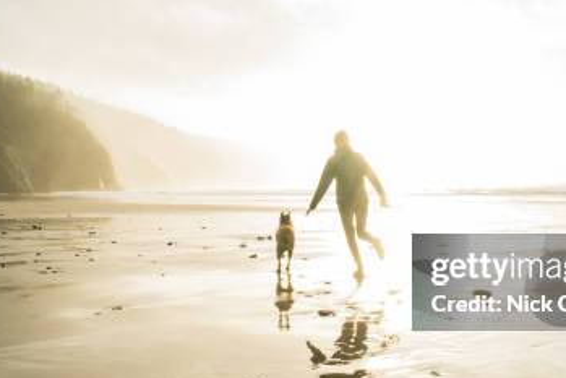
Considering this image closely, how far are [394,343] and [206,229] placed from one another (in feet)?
63.5

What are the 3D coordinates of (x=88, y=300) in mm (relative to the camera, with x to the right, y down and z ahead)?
(-3570, 2066, 9934)

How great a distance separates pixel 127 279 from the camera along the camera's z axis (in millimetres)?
12229

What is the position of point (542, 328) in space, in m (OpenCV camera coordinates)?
(3.85, 2.07, 7.42)

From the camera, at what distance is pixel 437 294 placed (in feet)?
32.6

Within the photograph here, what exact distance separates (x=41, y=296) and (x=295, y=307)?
16.2 ft

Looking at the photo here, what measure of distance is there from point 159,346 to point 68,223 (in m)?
24.2

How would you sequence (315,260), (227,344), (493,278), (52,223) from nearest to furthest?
(227,344) < (493,278) < (315,260) < (52,223)

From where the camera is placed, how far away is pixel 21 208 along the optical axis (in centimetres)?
4163

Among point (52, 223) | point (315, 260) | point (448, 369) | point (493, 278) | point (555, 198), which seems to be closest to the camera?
point (448, 369)

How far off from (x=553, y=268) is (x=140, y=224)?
21.2 meters

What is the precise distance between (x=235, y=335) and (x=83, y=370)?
6.89ft

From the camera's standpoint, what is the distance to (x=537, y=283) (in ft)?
35.4

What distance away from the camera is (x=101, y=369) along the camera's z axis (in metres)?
6.00

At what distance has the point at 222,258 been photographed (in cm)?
1554

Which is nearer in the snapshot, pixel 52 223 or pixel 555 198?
pixel 52 223

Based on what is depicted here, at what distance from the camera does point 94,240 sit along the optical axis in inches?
801

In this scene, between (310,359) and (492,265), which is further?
(492,265)

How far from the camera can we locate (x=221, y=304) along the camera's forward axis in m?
9.53

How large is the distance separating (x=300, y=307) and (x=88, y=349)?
11.9 feet

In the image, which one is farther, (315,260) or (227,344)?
(315,260)

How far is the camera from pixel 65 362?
6263mm

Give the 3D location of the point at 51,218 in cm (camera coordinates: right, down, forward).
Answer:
(-1384, 173, 3227)
